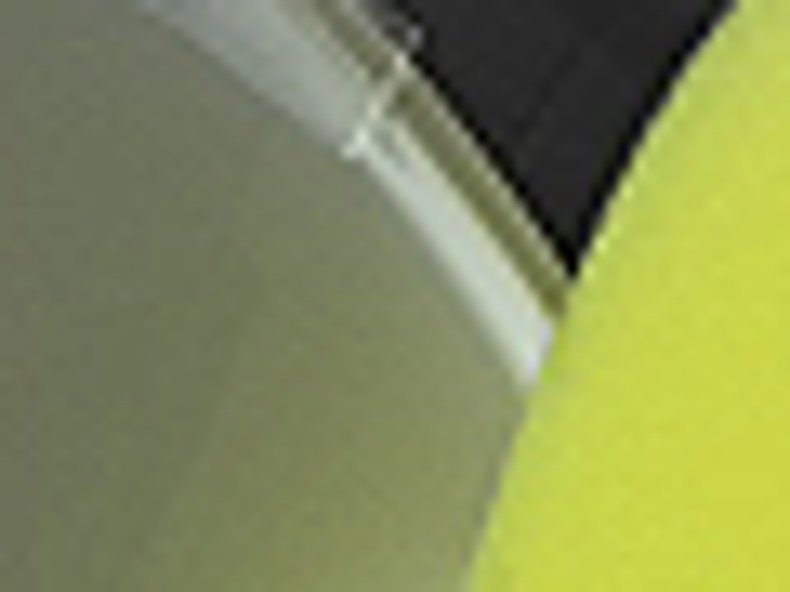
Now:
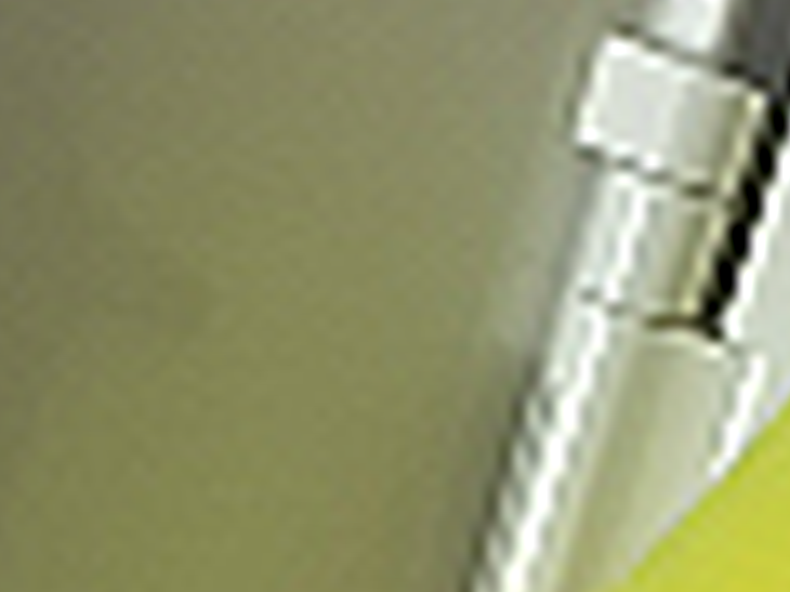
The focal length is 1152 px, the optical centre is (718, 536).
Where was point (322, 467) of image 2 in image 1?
out of view
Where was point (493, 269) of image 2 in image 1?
out of view
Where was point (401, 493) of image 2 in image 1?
out of view
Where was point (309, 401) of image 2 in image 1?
out of view
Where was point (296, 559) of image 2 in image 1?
out of view
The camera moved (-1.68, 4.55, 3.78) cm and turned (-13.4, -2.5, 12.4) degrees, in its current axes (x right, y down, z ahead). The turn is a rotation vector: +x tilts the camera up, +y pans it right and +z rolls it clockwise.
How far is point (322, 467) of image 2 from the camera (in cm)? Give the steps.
In image 1: out of view, so can't triangulate
Depth ≈ 20.5 cm
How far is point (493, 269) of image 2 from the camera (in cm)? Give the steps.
In image 1: out of view, so can't triangulate
Depth ≈ 20.7 cm
